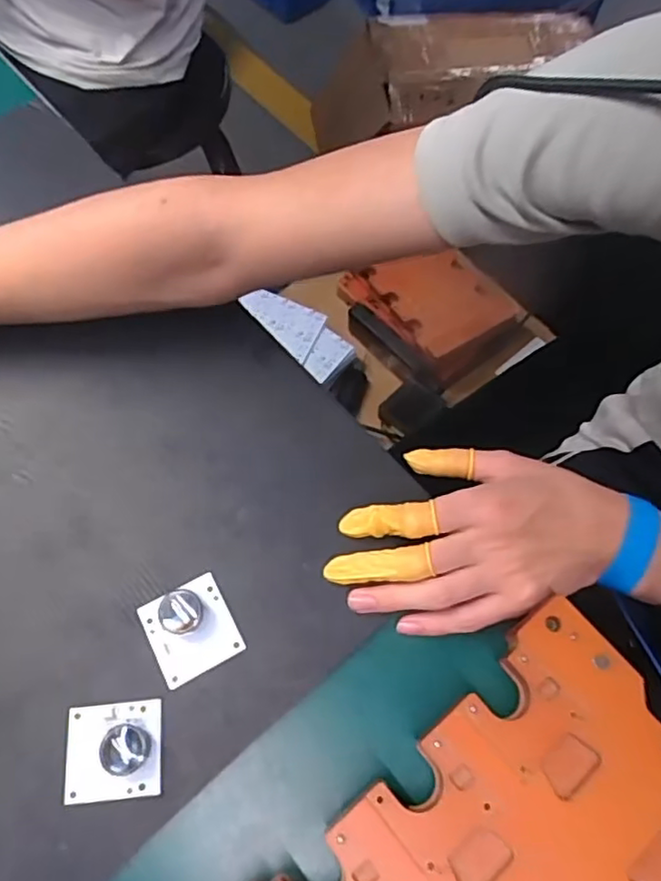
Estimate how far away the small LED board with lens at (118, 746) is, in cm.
31.8
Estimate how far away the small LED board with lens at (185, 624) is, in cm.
34.4
